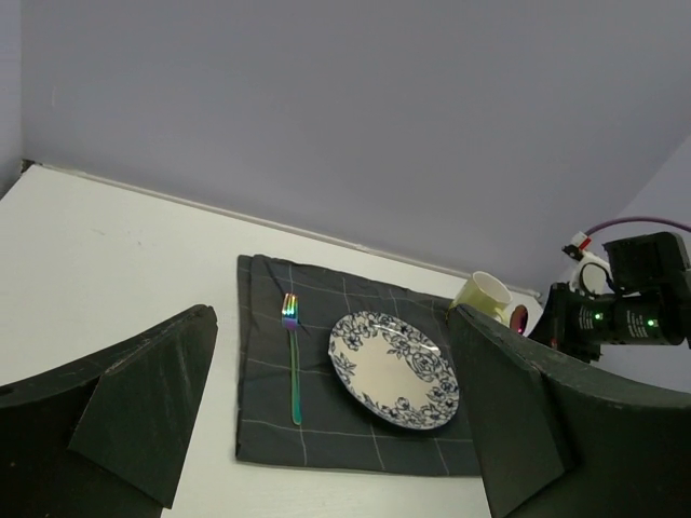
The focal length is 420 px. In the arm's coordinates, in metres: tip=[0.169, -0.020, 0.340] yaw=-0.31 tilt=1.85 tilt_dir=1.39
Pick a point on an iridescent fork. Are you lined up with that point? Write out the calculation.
Iridescent fork: at (293, 362)
Spot straight below the gripper: below the picture
Gap right in the picture ≈ 0.068 m
Gap up in the picture ≈ 0.284 m
Picture right, in the arm's axes = (cos(yaw), sin(yaw)) = (cos(-0.31), sin(-0.31)) = (0.952, -0.305)
Picture up, in the arm's axes = (-sin(yaw), cos(yaw)) = (0.305, 0.952)
Move = gap right × picture right + gap up × picture up = 0.068 × (0.952, -0.305) + 0.284 × (0.305, 0.952) = (0.151, 0.250) m
New position = tip + move = (0.169, -0.020) + (0.151, 0.250) = (0.320, 0.230) m
Length of the move = √(0.151² + 0.250²) = 0.292 m
Lined up (within 0.02 m)? 0.292 ≥ 0.02, so no
